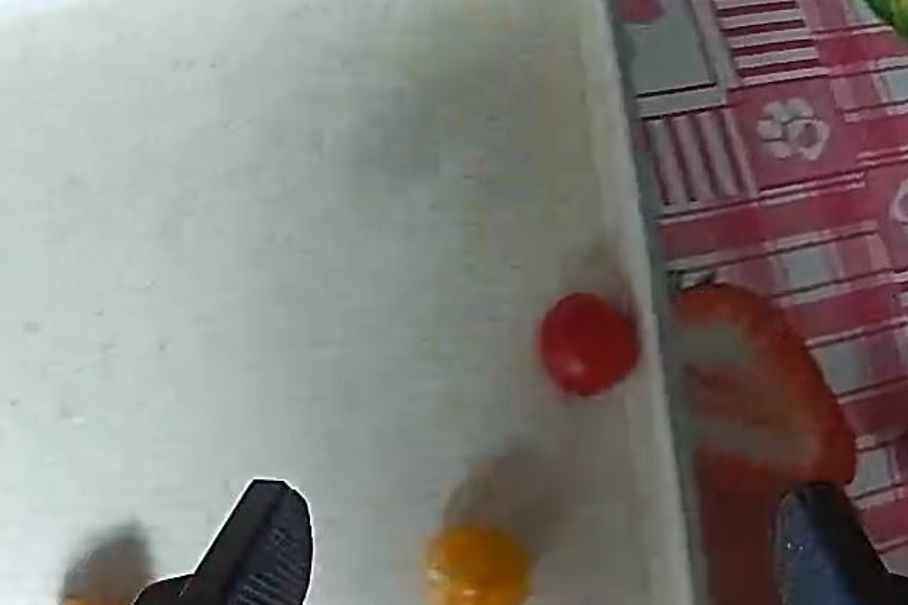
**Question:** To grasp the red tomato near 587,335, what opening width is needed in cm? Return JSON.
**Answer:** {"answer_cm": 2.1}

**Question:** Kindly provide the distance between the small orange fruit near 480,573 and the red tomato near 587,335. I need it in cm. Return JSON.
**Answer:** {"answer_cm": 5.3}

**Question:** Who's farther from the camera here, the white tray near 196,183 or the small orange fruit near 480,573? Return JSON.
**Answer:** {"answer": "white tray"}

